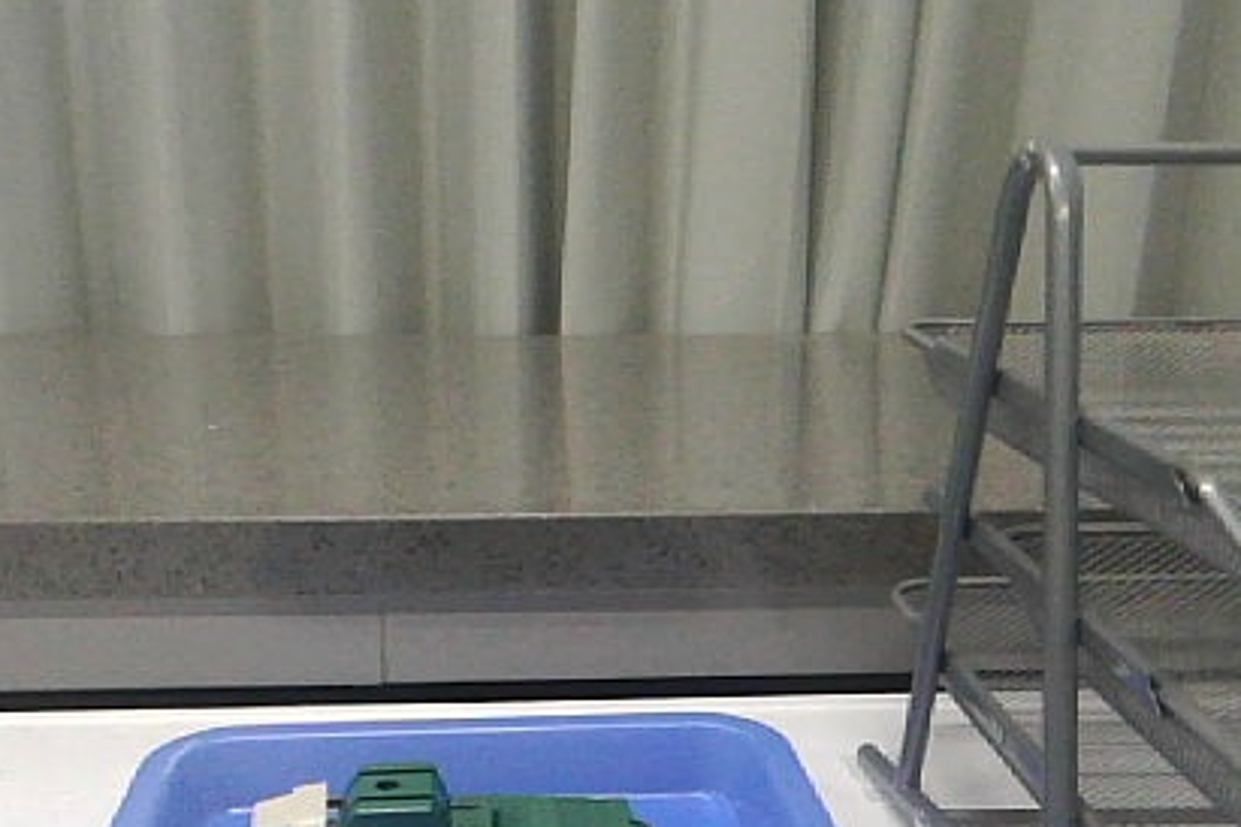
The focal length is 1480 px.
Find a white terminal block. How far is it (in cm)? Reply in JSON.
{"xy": [291, 819], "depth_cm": 52.2}
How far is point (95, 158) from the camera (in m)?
1.28
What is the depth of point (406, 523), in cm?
70.3
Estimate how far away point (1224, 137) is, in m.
1.35
